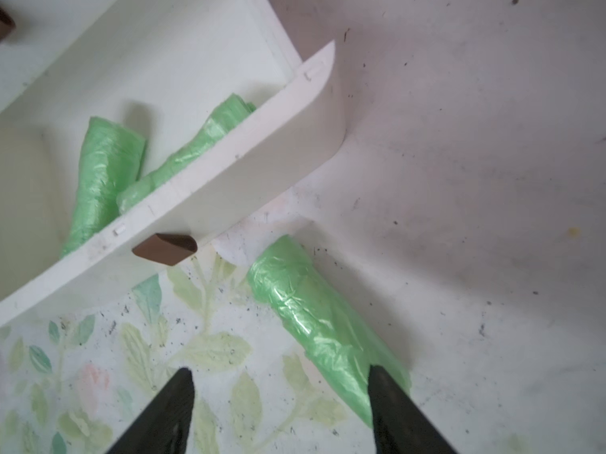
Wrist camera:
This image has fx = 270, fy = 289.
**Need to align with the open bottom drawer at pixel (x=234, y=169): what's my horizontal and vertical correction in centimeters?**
2.3 cm to the left and 5.1 cm up should do it.

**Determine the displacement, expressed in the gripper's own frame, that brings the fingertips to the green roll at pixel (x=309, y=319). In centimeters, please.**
Using the gripper's own axes, the move from the fingertips to the green roll at pixel (x=309, y=319) is 1.6 cm to the right, 2.4 cm down and 5.1 cm forward.

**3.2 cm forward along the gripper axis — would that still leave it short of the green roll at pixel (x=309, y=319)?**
yes

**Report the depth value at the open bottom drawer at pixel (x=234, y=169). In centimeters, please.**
I'd estimate 13.2 cm.

